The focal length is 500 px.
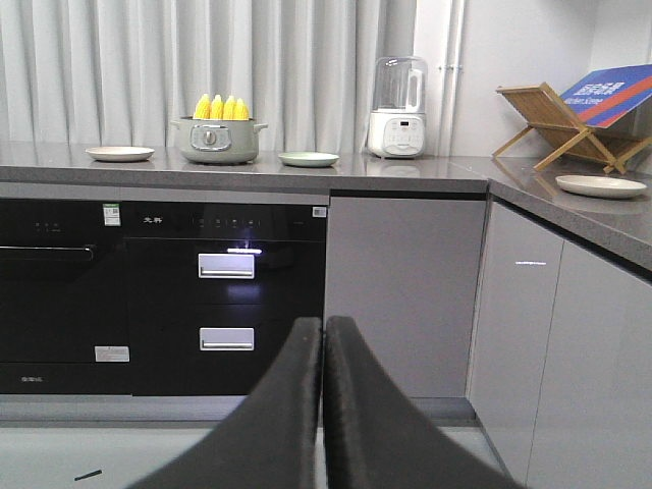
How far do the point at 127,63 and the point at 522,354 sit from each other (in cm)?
171.1

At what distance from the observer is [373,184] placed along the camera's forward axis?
143.5cm

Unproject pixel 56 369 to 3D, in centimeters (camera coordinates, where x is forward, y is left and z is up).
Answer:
(155.5, 81.9, -43.2)

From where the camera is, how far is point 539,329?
114.7cm

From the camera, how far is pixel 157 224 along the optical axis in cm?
145.2

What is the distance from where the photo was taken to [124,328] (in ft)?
5.03

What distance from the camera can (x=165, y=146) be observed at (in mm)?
2023

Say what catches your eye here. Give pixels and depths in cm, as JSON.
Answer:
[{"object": "countertop", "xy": [408, 176], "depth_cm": 146.7}, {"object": "rack", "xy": [555, 126], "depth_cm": 171.2}, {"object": "pot", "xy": [216, 141], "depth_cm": 148.7}]

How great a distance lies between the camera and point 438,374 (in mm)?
1618

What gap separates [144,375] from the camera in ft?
5.18

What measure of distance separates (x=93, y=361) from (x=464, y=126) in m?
1.58

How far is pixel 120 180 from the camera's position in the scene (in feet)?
4.61

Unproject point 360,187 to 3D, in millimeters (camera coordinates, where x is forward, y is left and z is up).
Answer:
(1435, -102, 116)

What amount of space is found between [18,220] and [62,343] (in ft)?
1.28

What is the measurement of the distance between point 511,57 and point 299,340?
2.12 meters

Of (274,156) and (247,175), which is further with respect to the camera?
(274,156)

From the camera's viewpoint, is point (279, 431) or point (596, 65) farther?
point (596, 65)

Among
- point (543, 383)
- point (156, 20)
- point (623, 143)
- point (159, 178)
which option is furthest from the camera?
point (156, 20)
